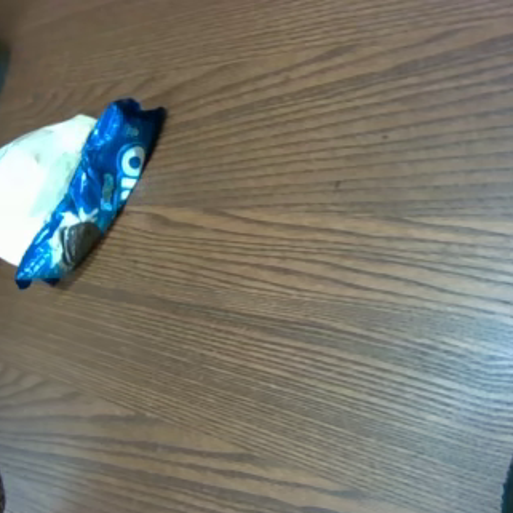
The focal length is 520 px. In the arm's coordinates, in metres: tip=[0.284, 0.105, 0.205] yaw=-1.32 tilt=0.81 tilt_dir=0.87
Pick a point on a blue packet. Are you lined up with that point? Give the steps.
Blue packet: pixel (123, 135)
Where the gripper would land, going straight down: (461, 421)
Offset right in the picture ≈ -0.234 m
Offset up in the picture ≈ 0.217 m
Picture right, in the arm's axes = (cos(yaw), sin(yaw)) = (cos(-1.32), sin(-1.32)) = (0.248, -0.969)
Picture up, in the arm's axes = (-sin(yaw), cos(yaw)) = (0.969, 0.248)
Move = offset right × picture right + offset up × picture up = -0.234 × (0.248, -0.969) + 0.217 × (0.969, 0.248) = (0.152, 0.281) m
New position = tip + move = (0.284, 0.105) + (0.152, 0.281) = (0.436, 0.386) m
Distance to move = √(0.152² + 0.281²) = 0.319 m
Lined up (within 0.02 m)? 0.319 ≥ 0.02, so no
